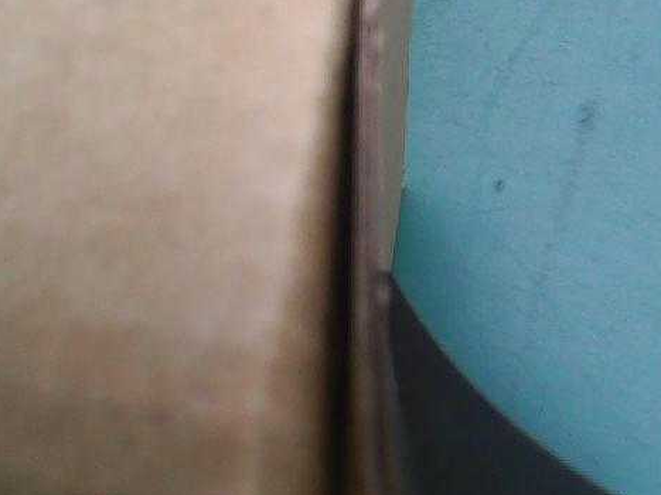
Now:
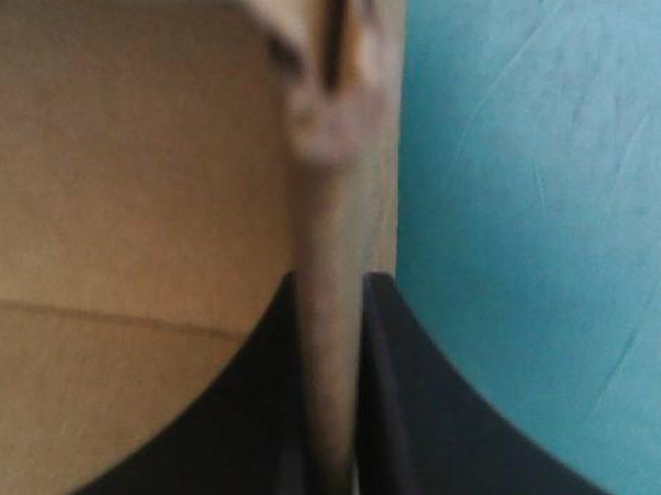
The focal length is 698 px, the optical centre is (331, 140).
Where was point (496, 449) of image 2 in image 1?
on the gripper
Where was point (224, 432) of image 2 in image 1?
on the gripper
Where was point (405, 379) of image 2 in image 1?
on the gripper
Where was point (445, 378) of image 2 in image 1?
on the gripper
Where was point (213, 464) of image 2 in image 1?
on the gripper
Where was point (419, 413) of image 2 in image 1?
on the gripper
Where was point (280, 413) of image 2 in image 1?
on the gripper
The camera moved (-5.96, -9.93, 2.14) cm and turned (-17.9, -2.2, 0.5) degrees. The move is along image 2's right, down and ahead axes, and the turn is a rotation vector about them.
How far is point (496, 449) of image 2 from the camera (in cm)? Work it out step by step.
In image 1: it moves with the camera, so can't triangulate
Estimated depth ≈ 7.1 cm
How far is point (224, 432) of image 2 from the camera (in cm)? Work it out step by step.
In image 1: it moves with the camera, so can't triangulate
Estimated depth ≈ 7.3 cm
